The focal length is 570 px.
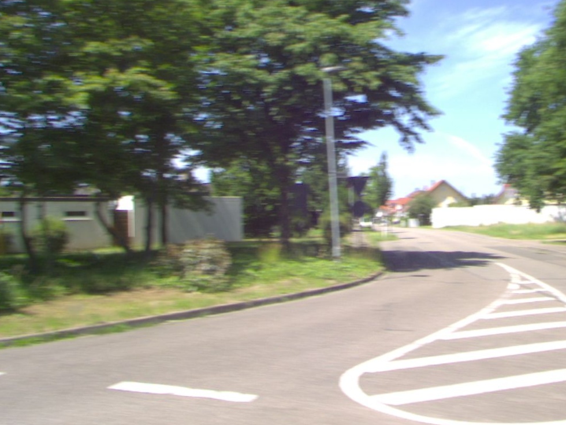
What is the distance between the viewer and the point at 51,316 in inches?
337

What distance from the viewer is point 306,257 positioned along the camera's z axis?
53.4 feet

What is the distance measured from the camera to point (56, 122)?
44.6 ft

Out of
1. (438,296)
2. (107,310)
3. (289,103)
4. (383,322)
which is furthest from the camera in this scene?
(289,103)

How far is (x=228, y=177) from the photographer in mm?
38131

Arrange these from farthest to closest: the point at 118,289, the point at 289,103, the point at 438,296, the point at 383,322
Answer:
the point at 289,103 > the point at 118,289 > the point at 438,296 > the point at 383,322

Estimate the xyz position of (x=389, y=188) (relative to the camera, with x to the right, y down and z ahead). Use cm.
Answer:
(733, -161, 3824)

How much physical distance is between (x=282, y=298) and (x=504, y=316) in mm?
4306

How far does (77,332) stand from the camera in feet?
27.6

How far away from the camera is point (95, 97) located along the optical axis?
13.7 meters

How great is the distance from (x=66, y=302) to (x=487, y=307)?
23.2ft

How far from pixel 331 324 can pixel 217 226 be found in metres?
23.4

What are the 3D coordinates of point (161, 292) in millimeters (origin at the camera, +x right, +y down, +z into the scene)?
(-2231, 1444, 10971)

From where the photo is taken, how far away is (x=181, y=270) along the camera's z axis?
1201 cm

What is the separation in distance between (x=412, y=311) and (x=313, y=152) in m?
8.52

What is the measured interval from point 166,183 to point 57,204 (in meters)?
8.73

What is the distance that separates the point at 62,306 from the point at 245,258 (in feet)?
16.3

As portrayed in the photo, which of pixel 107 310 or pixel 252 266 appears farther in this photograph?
pixel 252 266

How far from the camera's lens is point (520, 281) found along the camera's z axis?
1254cm

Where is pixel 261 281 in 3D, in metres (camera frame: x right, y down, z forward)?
(-0.43, 1.44, 12.38)

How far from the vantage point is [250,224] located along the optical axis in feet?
121

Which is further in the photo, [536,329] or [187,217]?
[187,217]

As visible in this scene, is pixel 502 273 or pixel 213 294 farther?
pixel 502 273
